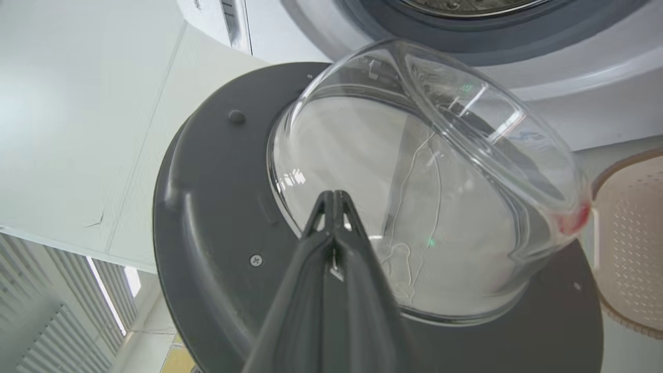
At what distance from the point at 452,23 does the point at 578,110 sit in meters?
0.25

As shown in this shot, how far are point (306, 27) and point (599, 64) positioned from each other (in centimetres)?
41.0

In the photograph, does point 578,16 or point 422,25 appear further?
point 422,25

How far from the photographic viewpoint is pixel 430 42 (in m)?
0.40

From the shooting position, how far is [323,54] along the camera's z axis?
1.438 ft

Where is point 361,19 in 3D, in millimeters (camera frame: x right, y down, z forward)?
(47, -239, 365)

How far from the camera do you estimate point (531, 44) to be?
0.33m

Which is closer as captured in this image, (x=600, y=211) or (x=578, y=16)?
(x=578, y=16)

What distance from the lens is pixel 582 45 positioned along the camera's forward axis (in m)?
0.30

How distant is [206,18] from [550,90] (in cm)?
55.4

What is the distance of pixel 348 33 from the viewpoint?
0.40m

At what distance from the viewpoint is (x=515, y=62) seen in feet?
1.20

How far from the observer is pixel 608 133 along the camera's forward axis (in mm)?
444

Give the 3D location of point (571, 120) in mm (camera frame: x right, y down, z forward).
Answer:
(431, -115, 436)

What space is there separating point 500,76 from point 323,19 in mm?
290

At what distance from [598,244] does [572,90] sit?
24.9 cm

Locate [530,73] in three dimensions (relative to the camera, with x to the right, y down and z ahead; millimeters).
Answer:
(303, -168, 374)

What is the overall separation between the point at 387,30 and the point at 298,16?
136 millimetres

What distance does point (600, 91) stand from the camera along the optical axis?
0.35 metres

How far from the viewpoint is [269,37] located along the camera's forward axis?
418 mm

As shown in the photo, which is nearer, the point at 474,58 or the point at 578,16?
the point at 578,16
